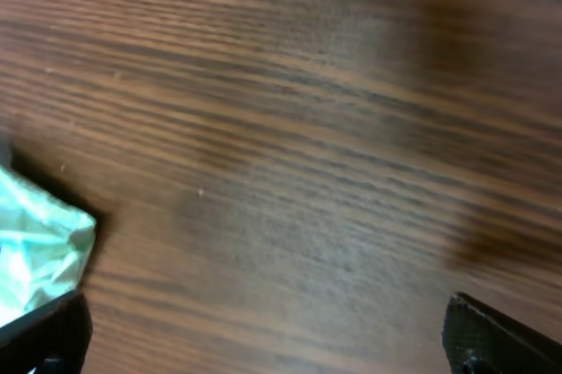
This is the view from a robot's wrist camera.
[INFO] lateral correction for the teal packet at (0, 241): 3.8 inches left.
[INFO] distance from camera to the teal packet at (0, 241): 5.2 inches.
